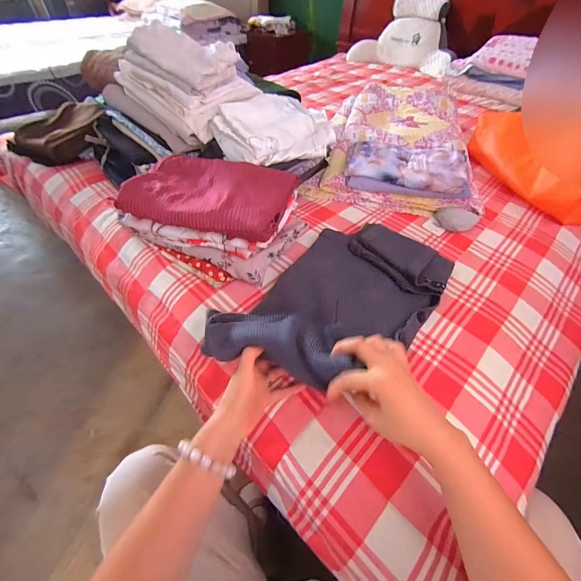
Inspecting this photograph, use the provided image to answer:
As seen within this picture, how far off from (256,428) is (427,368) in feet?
0.92

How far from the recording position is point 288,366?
0.41 m

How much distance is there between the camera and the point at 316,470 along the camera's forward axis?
407 mm

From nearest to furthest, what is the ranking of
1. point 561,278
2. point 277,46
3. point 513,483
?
point 513,483, point 561,278, point 277,46

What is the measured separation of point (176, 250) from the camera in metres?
0.64

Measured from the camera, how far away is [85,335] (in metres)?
1.09

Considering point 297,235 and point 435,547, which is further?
point 297,235

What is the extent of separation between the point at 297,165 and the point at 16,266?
141.8 centimetres

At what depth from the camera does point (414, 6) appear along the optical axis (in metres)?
1.56

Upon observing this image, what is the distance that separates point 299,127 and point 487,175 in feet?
1.97

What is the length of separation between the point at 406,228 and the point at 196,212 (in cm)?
48.3

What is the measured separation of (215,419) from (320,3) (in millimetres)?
2577

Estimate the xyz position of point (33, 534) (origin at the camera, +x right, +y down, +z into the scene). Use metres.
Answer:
(-0.603, 0.572, 0.723)

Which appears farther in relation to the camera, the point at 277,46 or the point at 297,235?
the point at 277,46

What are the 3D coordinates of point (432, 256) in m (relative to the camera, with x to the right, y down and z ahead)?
(0.288, -0.069, 0.625)

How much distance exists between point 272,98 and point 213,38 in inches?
82.34

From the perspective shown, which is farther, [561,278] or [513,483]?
[561,278]

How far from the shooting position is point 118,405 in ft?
3.10

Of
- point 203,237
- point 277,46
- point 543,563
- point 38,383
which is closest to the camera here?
point 543,563

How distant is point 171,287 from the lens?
61.0 cm

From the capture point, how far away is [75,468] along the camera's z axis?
82.7cm

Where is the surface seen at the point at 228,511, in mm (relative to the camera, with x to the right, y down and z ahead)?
(-95, 342, 477)

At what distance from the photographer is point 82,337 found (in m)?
1.09
